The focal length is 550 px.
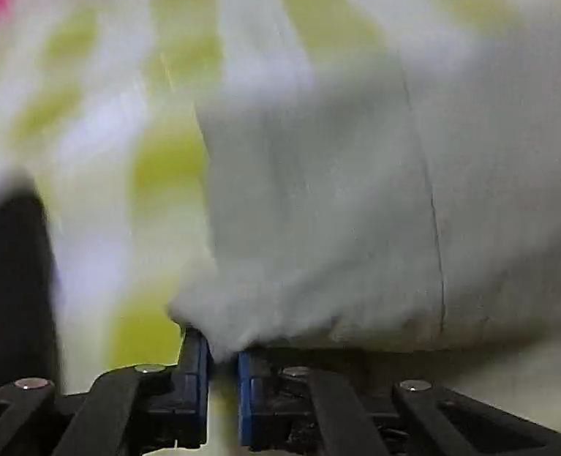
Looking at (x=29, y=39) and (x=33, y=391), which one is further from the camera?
(x=29, y=39)

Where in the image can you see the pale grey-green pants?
(434, 191)

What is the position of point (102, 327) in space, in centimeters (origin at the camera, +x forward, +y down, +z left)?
(22.3, 4.3, 7.6)

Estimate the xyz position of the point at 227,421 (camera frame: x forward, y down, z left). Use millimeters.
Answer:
(168, 63, 16)

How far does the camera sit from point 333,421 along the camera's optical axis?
85mm

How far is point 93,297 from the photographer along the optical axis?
0.237m

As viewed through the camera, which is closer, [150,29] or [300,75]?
[300,75]

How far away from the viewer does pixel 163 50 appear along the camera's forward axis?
1.247ft

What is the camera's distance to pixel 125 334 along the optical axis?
0.713ft

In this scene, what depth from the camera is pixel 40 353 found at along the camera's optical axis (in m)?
0.207

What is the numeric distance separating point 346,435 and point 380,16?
0.351 metres

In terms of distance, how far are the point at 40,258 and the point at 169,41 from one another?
0.685 feet

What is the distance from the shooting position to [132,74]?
14.49 inches

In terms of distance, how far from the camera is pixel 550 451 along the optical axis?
69 mm

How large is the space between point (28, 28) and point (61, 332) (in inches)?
16.01

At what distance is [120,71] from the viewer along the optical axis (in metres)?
0.377

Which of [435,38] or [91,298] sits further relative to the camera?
[435,38]

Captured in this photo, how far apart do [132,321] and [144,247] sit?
0.138ft
